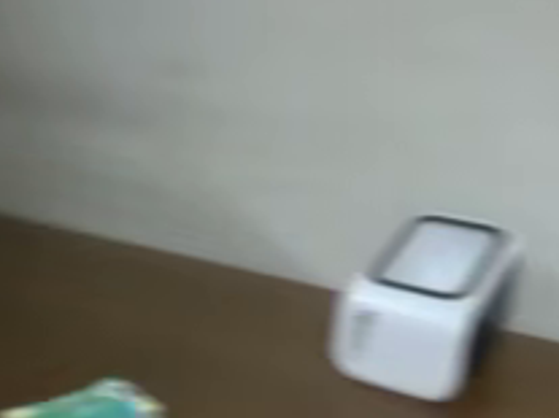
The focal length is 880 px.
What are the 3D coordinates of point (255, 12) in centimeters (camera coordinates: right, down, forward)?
(-1.9, -16.1, 73.8)

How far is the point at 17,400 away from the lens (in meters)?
0.55

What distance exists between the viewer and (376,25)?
68.1 cm

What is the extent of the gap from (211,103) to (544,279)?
32.3 centimetres

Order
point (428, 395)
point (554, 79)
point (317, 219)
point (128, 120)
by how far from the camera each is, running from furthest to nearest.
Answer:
1. point (128, 120)
2. point (317, 219)
3. point (554, 79)
4. point (428, 395)

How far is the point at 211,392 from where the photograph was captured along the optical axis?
56.8 centimetres

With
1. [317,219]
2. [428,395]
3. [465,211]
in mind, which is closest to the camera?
[428,395]

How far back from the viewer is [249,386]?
57.3 cm

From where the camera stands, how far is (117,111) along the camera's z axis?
84.6 centimetres

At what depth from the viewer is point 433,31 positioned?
0.66 metres

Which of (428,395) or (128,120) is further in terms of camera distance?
(128,120)

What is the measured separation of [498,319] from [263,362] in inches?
6.63

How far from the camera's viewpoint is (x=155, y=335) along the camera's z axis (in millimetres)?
654

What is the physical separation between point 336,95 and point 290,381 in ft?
0.81

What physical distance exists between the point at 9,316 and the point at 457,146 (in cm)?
37.1

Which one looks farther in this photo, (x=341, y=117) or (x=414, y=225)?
(x=341, y=117)

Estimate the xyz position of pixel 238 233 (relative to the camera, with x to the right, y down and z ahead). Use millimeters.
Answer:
(-36, 23, 801)

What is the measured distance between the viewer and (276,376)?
1.939 feet

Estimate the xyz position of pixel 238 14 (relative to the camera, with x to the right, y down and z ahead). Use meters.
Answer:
(-0.033, -0.161, 0.747)

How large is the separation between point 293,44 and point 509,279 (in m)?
0.26

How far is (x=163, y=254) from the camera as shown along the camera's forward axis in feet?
2.71

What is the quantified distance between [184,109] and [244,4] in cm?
11.4
